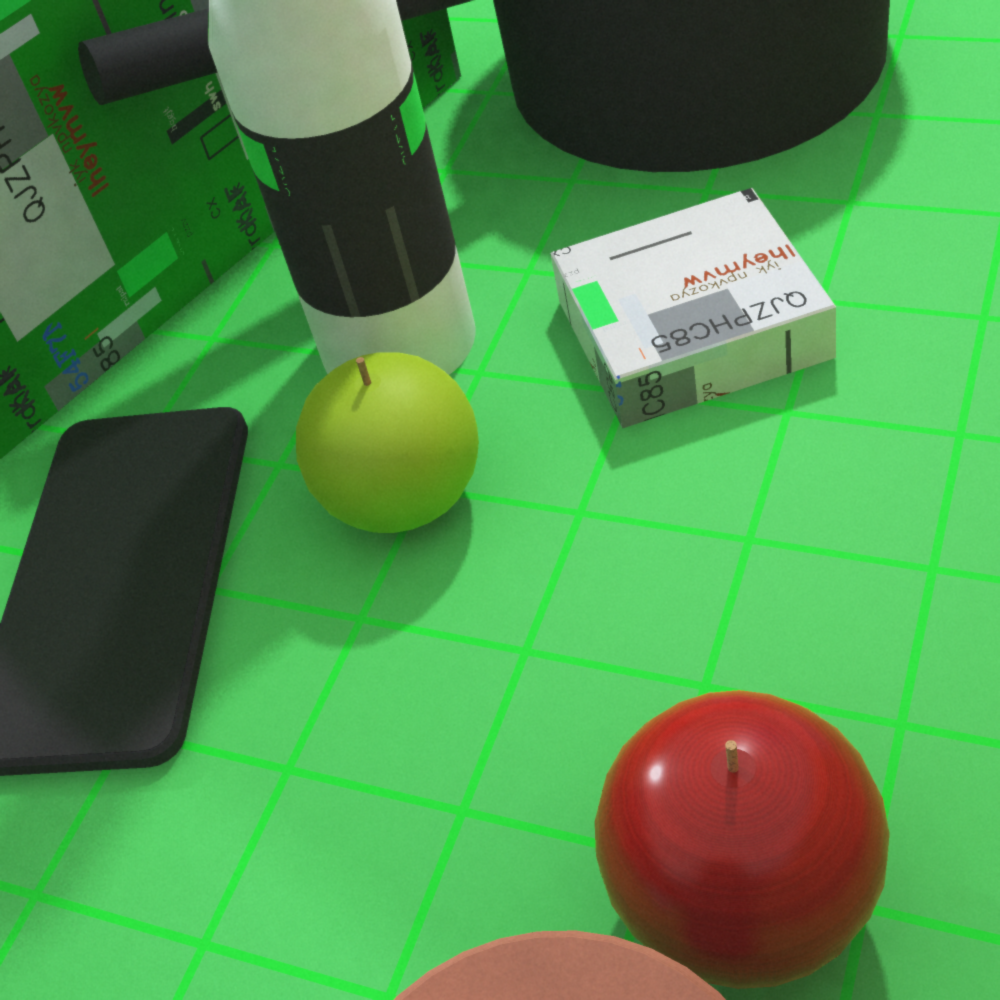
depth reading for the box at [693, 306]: 504 millimetres
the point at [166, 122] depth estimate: 547 millimetres
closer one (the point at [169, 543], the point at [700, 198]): the point at [169, 543]
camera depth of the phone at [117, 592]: 486 millimetres
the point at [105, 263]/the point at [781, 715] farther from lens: the point at [105, 263]
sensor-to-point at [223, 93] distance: 563 millimetres
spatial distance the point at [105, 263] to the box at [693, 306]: 223 millimetres
